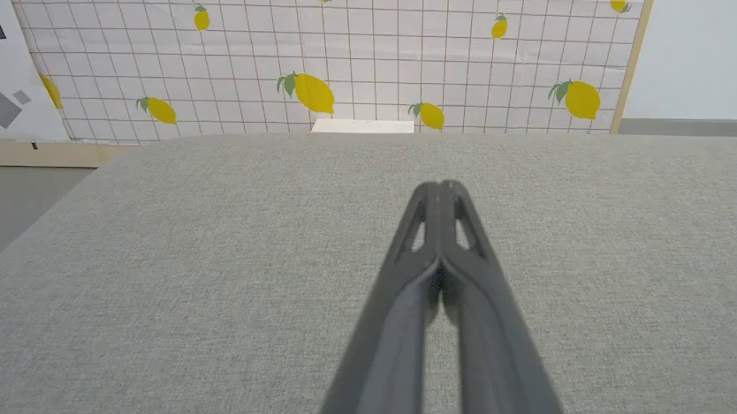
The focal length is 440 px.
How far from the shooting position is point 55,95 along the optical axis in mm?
993

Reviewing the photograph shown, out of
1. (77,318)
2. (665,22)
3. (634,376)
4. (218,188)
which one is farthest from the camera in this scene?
(665,22)

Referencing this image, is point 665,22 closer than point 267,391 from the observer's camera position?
No

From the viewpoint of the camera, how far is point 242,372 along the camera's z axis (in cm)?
23.2

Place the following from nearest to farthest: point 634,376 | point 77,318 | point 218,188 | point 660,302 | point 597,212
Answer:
point 634,376 → point 660,302 → point 77,318 → point 597,212 → point 218,188

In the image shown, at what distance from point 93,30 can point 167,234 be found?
0.80 m

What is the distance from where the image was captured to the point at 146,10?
85.6 centimetres

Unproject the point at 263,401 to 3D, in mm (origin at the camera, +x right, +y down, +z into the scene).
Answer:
(-49, 91, 219)

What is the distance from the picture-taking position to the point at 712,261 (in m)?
0.26

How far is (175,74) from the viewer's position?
0.94 m

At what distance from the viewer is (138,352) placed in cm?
24.7

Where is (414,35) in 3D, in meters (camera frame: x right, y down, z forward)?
(0.090, -0.347, 0.835)

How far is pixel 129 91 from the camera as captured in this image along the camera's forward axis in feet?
3.18

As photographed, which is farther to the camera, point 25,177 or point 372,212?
point 25,177

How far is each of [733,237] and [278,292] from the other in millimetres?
310

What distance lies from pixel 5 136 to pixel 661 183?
4.378 ft

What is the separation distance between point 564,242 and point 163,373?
246mm

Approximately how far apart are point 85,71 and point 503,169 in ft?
3.15

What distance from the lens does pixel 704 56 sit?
37.57 inches

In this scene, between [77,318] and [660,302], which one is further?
[77,318]

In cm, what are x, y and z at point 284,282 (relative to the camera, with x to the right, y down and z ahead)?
(-5.0, 4.5, 27.5)

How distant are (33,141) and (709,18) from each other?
1.65 m

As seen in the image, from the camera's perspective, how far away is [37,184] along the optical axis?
1.09m
